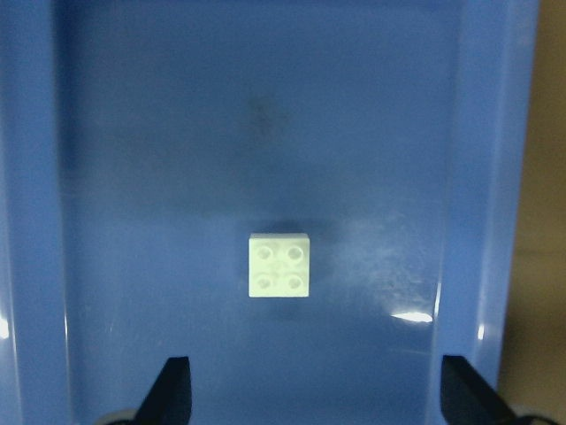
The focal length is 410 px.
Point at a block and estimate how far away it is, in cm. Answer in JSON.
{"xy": [279, 256], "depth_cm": 23.2}
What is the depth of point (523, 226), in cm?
25.4
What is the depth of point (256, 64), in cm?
23.7
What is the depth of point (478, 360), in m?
0.23
